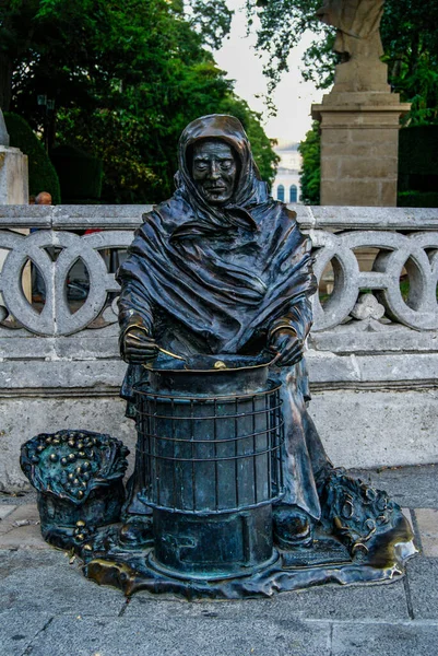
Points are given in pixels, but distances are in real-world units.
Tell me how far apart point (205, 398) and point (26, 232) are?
657 cm

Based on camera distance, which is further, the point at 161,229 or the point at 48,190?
the point at 48,190

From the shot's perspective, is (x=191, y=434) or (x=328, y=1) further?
(x=328, y=1)

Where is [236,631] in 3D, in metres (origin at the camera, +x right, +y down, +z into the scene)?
(0.07, 1.21, 3.74)

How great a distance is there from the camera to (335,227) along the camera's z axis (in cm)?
580

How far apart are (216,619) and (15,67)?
2147 cm

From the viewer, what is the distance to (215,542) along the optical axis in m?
4.07

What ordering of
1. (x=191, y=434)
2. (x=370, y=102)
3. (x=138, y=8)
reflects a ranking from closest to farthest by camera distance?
(x=191, y=434) → (x=370, y=102) → (x=138, y=8)

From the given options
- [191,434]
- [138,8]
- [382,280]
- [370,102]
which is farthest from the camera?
[138,8]

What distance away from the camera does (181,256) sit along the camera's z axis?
4496mm

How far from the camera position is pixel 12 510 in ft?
17.9

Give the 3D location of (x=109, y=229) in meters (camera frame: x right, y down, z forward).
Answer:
(-0.66, -0.60, 5.67)

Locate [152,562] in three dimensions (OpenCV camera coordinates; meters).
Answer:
(-0.30, 1.06, 4.26)

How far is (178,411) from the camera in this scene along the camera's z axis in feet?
13.0

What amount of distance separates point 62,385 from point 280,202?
6.19ft

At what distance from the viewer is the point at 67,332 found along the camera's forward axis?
5.69 metres

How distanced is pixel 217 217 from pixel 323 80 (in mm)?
23634

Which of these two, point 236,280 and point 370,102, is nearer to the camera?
point 236,280

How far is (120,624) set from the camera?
381 cm

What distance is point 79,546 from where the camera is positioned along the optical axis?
4.61 metres

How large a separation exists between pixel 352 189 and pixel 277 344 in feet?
38.9

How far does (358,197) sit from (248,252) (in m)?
11.5

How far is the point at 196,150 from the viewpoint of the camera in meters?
4.29
